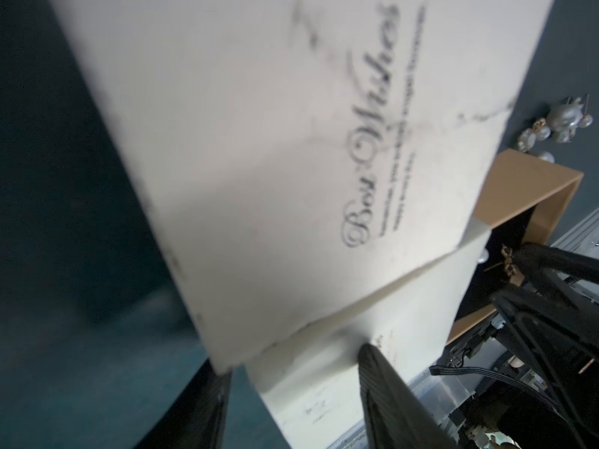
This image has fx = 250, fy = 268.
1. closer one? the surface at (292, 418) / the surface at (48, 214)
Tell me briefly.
The surface at (48, 214).
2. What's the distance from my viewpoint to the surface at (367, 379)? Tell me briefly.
I'd say 8.9 centimeters.
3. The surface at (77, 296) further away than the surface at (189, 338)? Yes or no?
No.
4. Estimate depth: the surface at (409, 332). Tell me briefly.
I'd estimate 10.1 centimeters.
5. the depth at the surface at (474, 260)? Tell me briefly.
Close to 9.5 centimeters.
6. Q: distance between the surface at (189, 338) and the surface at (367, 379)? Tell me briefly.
About 7.2 centimeters, straight-line.
